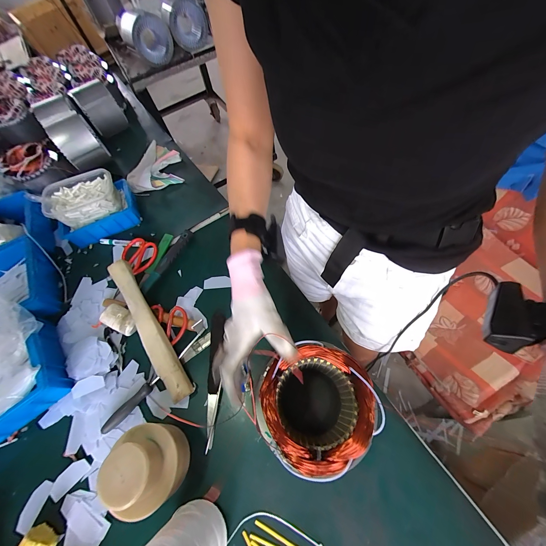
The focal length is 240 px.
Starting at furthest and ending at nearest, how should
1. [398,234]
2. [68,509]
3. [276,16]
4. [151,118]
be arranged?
1. [151,118]
2. [68,509]
3. [398,234]
4. [276,16]

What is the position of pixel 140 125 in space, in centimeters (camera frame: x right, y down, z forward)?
(-51.6, -57.1, 94.6)

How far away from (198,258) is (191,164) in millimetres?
379

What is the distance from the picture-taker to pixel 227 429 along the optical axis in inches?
17.30

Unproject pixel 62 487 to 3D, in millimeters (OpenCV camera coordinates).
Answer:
(-362, 368, 418)

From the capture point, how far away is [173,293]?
1.904 feet

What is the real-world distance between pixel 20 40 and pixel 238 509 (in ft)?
8.06

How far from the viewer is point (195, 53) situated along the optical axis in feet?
3.29

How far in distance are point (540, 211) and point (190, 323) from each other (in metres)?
0.57

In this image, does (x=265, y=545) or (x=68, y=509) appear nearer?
(x=265, y=545)

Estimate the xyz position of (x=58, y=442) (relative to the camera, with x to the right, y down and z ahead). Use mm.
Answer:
(-398, 315, 453)

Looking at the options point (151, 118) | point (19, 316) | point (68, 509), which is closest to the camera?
point (68, 509)

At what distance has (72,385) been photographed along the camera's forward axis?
49.6cm

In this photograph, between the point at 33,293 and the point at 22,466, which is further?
the point at 33,293

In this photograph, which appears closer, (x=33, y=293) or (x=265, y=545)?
(x=265, y=545)

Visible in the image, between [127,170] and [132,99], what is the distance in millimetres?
390

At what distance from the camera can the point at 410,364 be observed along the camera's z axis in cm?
69.1

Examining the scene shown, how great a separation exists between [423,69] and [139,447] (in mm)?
503

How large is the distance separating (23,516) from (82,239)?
552 mm

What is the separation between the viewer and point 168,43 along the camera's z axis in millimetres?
995

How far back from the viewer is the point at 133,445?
1.136 ft

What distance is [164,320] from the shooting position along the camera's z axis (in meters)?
0.53

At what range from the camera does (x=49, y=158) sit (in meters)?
0.71
